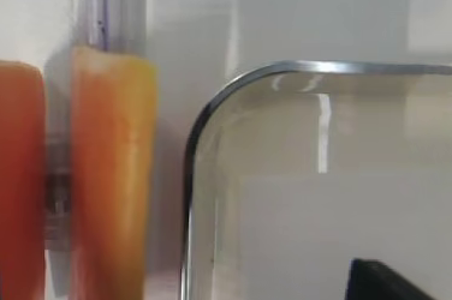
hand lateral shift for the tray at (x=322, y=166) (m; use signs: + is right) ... +0.05
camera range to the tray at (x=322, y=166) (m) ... 0.19
